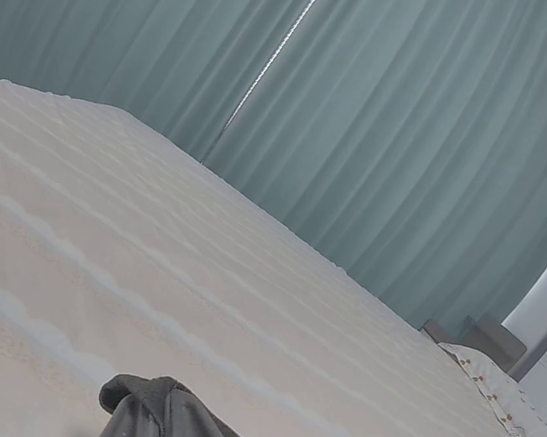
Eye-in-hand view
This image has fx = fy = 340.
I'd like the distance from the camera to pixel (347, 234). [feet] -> About 4.8 ft
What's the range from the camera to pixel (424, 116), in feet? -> About 4.6 ft
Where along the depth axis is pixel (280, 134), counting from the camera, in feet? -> About 4.5 ft
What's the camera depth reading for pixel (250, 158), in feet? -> About 4.5 ft
